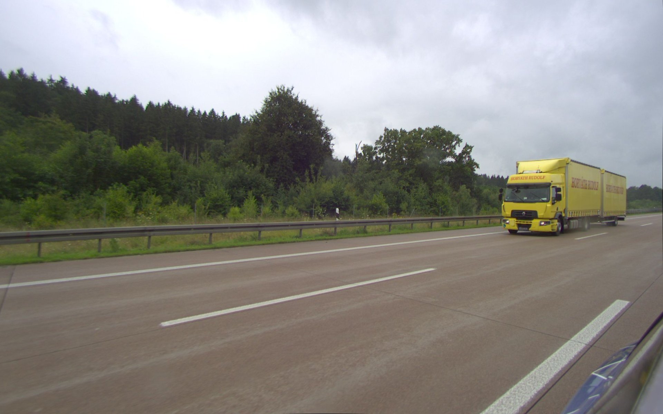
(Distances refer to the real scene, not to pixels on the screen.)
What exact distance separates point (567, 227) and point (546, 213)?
7.26 feet

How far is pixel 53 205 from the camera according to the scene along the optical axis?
68.2 feet

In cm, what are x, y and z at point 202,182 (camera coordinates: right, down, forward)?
(-1259, -201, 3465)

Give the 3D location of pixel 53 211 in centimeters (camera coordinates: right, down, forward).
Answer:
(-1641, 48, 2056)

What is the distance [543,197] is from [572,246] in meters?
5.65

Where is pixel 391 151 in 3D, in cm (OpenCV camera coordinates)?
(1092, -839, 5850)

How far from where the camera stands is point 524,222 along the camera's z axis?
17.8 meters

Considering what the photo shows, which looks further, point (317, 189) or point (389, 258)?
point (317, 189)

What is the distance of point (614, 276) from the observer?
7176mm

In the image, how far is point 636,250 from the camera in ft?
36.8

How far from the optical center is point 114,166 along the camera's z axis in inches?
1141

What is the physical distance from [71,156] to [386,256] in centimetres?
2866

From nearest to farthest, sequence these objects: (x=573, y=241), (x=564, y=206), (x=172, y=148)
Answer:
1. (x=573, y=241)
2. (x=564, y=206)
3. (x=172, y=148)

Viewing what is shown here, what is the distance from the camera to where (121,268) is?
7.79m

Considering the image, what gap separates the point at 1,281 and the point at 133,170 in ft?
88.5

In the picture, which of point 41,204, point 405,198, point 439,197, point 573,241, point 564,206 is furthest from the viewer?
point 439,197

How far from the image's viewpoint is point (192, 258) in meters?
9.02

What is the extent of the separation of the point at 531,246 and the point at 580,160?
10.3 metres

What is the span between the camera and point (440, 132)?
5573cm

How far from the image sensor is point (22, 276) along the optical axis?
6.75 metres

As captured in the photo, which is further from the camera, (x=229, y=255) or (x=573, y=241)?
(x=573, y=241)

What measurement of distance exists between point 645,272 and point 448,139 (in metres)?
58.2

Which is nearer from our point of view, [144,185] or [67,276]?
[67,276]
